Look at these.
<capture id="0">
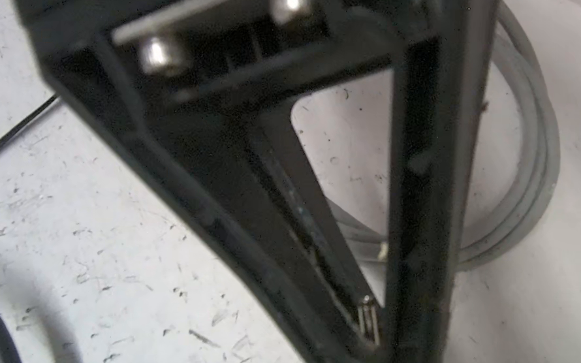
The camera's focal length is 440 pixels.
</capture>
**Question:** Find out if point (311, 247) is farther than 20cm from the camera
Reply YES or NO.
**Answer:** NO

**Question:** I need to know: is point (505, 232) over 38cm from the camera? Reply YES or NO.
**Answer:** NO

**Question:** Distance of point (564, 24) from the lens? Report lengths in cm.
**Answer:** 26.5

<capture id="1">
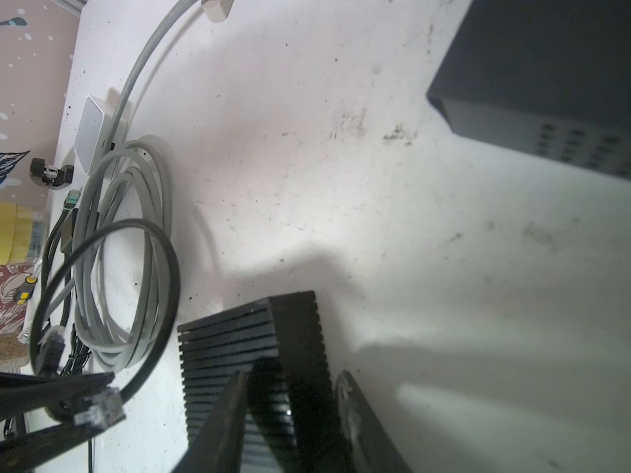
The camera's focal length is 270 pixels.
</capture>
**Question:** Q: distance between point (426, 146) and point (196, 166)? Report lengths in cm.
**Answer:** 14.8

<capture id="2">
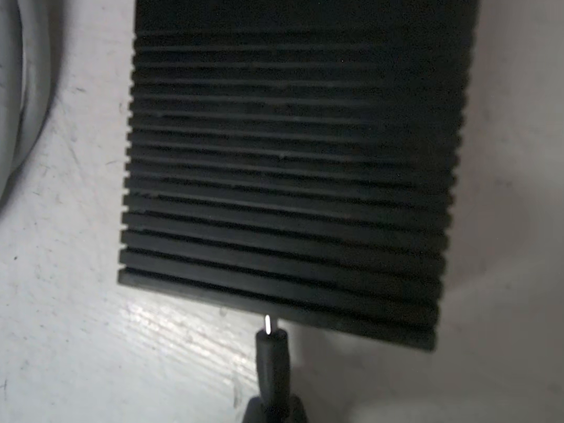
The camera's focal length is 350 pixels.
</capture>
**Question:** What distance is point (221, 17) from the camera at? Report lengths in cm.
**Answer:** 7.4

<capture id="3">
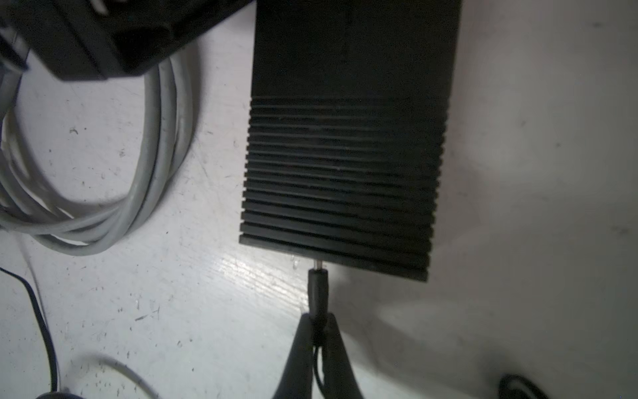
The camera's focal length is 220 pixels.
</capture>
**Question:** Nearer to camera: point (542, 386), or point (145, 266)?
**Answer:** point (542, 386)

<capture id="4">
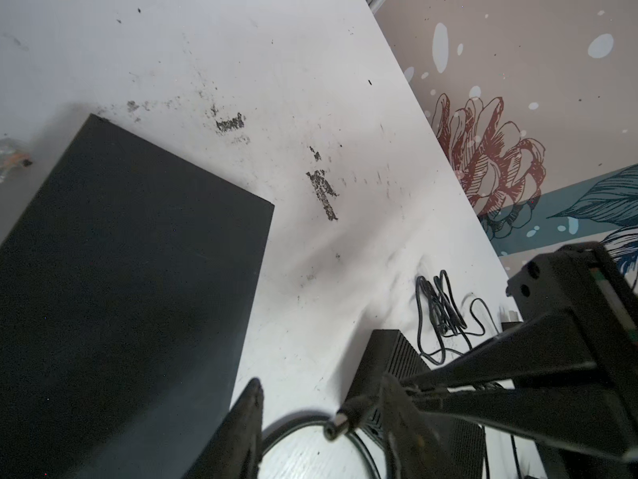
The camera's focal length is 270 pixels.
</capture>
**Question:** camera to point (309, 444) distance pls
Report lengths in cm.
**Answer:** 17.7

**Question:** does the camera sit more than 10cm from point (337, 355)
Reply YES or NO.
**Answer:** YES

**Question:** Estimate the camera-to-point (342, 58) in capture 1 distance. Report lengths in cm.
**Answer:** 11.8

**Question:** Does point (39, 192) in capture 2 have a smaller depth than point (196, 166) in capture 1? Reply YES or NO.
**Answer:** YES

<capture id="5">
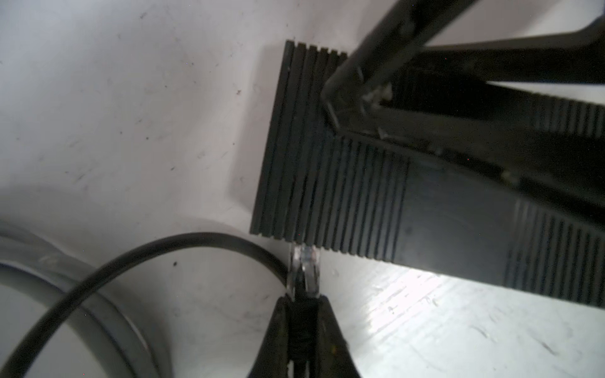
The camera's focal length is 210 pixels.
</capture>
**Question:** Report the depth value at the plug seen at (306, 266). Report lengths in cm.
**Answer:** 8.3

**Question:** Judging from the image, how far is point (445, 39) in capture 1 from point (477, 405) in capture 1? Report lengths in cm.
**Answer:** 11.0

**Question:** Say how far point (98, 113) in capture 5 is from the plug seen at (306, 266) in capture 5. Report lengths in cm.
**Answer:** 11.9

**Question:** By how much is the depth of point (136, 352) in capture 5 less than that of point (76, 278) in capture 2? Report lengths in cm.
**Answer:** 2.7

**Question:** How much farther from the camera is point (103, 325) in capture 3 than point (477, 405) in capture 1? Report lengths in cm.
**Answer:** 6.8

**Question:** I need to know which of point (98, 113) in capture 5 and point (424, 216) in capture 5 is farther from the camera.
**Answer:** point (98, 113) in capture 5

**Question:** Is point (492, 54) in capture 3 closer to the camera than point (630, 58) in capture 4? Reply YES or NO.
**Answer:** YES

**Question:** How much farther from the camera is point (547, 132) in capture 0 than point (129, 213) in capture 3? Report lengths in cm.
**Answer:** 9.0

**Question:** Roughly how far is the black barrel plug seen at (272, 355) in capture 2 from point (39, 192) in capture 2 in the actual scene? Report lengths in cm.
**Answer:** 9.5

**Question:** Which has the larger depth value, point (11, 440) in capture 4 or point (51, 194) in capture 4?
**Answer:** point (51, 194) in capture 4

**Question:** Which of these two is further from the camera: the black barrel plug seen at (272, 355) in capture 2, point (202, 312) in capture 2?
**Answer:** point (202, 312) in capture 2

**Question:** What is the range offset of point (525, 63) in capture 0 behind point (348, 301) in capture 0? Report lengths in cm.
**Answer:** 13.9

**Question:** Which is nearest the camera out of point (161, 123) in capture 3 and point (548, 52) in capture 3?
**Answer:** point (548, 52) in capture 3

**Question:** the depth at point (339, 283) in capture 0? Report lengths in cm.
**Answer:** 8.7

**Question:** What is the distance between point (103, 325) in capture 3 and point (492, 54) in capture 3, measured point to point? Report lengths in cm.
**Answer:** 25.2

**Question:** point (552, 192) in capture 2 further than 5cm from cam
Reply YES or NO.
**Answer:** YES

